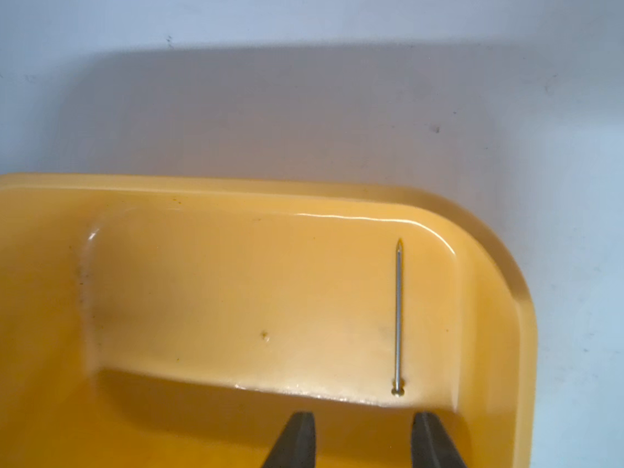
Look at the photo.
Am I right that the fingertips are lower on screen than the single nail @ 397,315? Yes.
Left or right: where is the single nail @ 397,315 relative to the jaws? Right, that's it.
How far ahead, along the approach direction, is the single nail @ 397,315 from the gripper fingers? About 0.088 metres, forward only.
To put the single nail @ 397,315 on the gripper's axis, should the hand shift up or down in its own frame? It's down in the gripper's frame.
